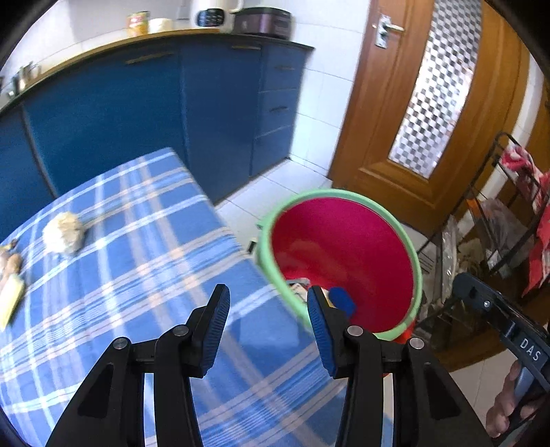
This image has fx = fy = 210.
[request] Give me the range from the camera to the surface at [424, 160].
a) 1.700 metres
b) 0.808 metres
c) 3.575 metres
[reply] b)
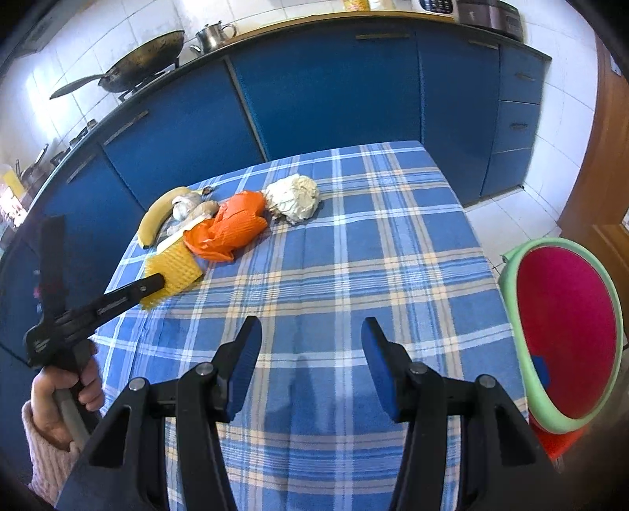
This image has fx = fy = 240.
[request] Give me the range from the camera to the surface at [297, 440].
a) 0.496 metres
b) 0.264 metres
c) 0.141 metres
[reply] c)
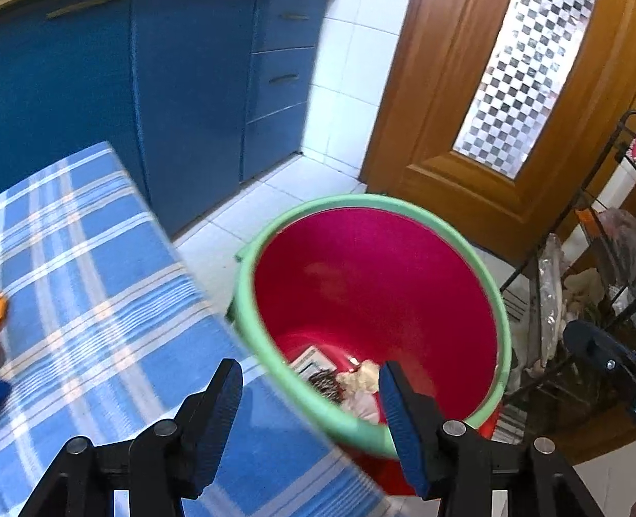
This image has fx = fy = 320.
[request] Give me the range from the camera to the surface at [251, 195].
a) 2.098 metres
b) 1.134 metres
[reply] b)
